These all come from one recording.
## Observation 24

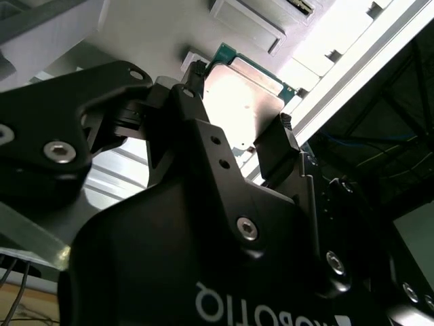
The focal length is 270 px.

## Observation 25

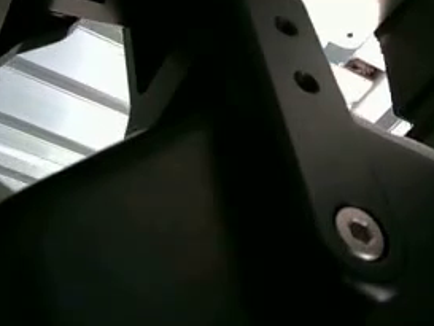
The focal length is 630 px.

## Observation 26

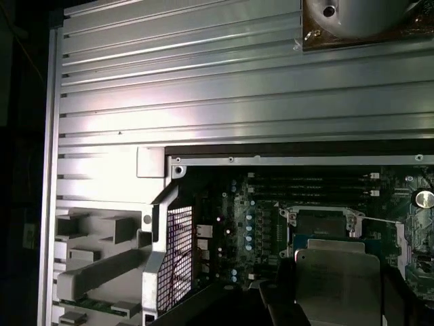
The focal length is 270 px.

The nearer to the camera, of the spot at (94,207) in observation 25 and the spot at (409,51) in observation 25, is the spot at (94,207) in observation 25.
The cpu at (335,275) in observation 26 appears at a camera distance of 149 millimetres.
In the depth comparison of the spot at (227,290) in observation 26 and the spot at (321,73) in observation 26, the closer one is the spot at (227,290) in observation 26.
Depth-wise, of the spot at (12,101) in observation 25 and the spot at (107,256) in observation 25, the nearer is the spot at (107,256) in observation 25.
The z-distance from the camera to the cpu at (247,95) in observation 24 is 146 millimetres.
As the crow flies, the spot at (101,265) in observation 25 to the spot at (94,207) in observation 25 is 7 millimetres.
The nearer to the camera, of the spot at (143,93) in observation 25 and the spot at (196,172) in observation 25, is the spot at (196,172) in observation 25.
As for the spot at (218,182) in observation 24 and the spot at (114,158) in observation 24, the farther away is the spot at (114,158) in observation 24.
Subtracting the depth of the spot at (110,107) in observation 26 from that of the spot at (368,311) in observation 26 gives -333 millimetres.
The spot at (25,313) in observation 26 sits 1640 millimetres from the camera.
